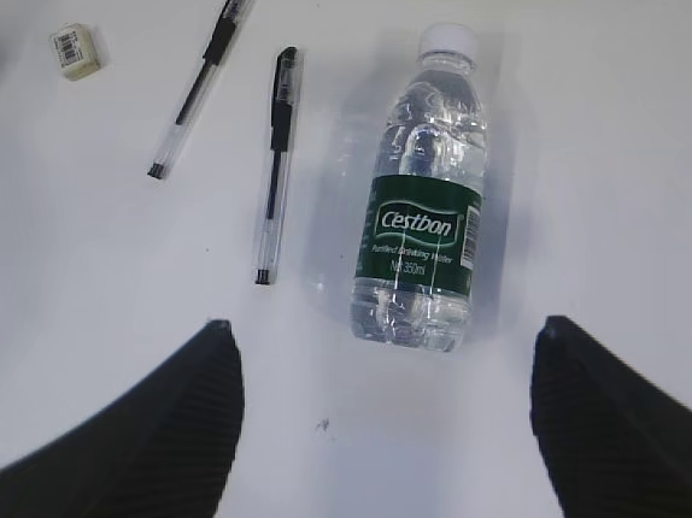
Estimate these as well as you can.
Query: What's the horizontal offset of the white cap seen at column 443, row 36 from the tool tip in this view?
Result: The sideways correction needed to align the end effector with the white cap seen at column 443, row 36 is 1.5 inches to the right.
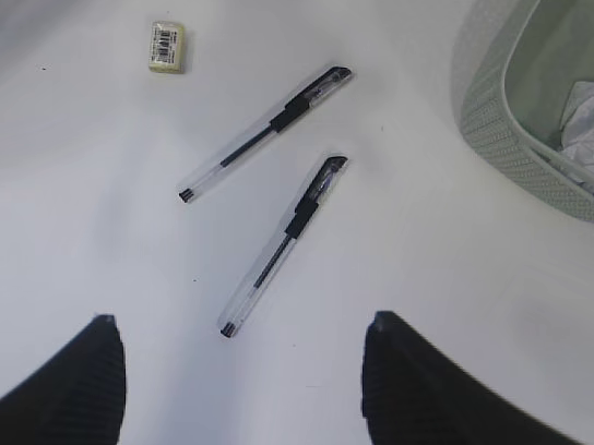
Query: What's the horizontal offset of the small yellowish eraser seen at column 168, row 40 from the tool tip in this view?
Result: The sideways correction needed to align the end effector with the small yellowish eraser seen at column 168, row 40 is 1.8 inches to the left.
